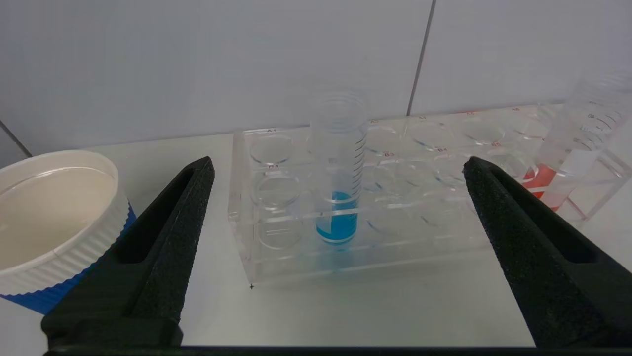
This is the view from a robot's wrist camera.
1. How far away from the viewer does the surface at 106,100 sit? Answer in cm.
around 29.5 centimeters
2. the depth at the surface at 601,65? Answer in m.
around 0.352 meters
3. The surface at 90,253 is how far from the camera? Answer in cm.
around 15.5 centimeters
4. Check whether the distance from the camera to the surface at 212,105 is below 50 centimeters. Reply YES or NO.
YES
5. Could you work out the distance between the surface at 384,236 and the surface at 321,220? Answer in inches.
around 2.8 inches
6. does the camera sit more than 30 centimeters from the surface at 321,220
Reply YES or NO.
NO
